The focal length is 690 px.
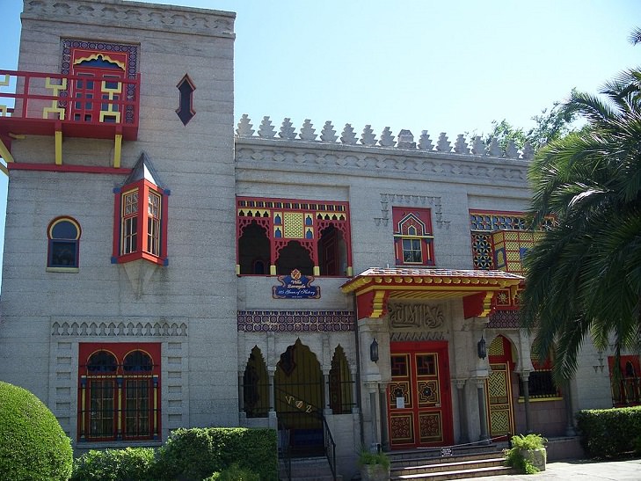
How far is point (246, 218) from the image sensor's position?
16343 millimetres

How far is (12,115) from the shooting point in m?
15.0

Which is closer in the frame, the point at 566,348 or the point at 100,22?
the point at 566,348

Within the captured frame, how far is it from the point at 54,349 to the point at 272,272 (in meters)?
5.00

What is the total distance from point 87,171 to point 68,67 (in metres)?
2.57

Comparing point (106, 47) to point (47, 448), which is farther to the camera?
point (106, 47)

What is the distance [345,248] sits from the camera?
1706 centimetres

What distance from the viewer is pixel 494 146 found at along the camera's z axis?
19.1 metres

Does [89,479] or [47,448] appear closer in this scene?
[47,448]

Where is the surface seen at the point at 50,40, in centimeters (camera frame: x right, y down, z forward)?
(-614, -456, 1566)

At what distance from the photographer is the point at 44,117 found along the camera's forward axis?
14.8 m

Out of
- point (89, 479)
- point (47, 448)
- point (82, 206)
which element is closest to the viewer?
point (47, 448)

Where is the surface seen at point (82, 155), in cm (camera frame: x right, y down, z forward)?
(-529, -189, 1529)

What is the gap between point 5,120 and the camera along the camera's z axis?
14.3 meters

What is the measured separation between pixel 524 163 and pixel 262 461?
10.8m

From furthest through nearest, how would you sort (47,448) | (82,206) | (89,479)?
(82,206), (89,479), (47,448)

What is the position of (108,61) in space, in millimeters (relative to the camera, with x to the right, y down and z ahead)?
(-4946, -4187, 16075)

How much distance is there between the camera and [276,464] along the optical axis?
1369 centimetres

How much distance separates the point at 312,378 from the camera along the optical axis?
63.7 feet

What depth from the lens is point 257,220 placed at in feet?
53.8

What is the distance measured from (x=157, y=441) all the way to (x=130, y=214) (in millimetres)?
4840

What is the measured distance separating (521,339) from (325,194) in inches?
247

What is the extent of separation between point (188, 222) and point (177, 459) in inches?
204
